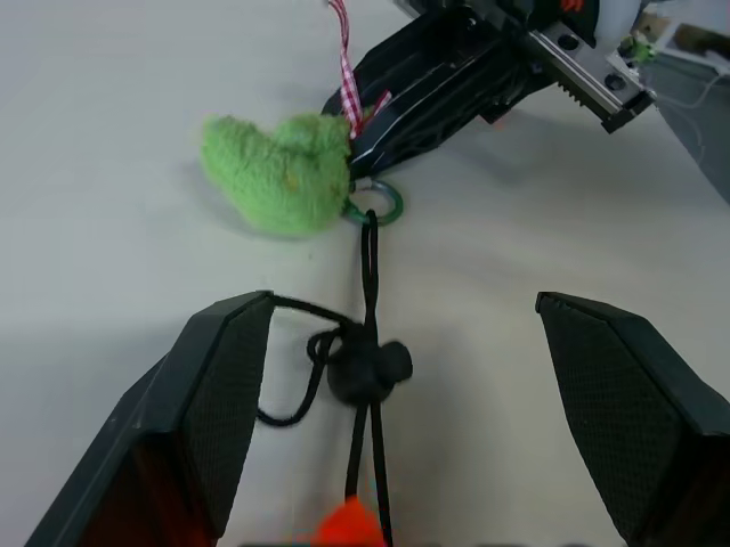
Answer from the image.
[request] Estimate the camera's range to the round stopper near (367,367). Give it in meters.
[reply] 0.11
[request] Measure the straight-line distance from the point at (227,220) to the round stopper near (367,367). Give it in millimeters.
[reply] 76
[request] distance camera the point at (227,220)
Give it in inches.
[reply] 6
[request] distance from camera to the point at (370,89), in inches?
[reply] 6
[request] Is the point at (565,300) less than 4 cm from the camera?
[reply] No
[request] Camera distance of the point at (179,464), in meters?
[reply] 0.06
